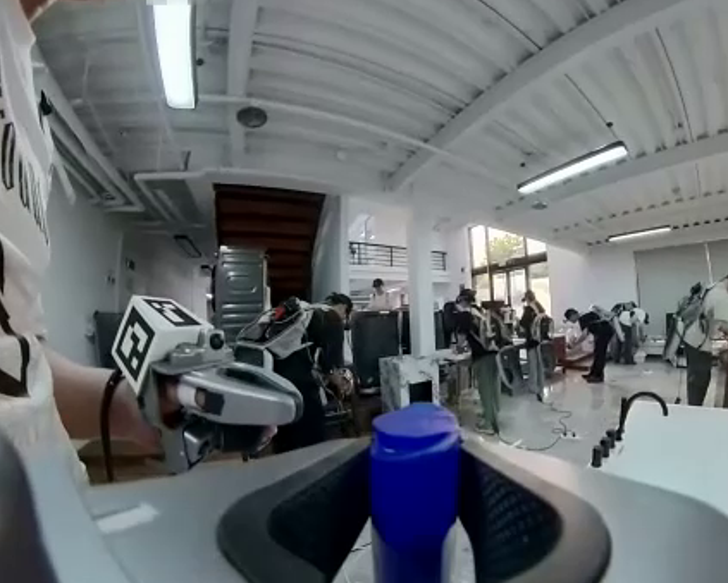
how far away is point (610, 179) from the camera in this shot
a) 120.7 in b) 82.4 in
b
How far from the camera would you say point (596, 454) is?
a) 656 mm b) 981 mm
a
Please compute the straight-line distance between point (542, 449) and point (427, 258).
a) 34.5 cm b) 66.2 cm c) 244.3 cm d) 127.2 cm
c
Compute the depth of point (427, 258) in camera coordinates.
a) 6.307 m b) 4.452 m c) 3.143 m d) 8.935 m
c
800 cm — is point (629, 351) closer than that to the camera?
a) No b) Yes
b
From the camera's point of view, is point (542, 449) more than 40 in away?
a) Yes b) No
a
